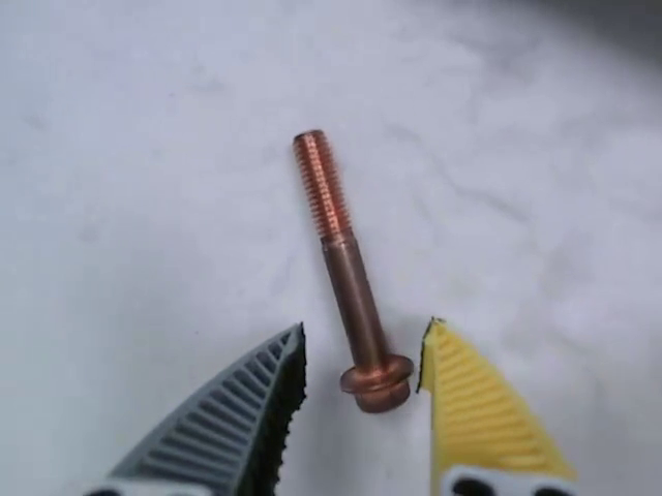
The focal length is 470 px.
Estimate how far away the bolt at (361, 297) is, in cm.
12.8
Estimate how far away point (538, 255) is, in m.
0.13
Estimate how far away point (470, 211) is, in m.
0.13
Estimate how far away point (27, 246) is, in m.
0.15
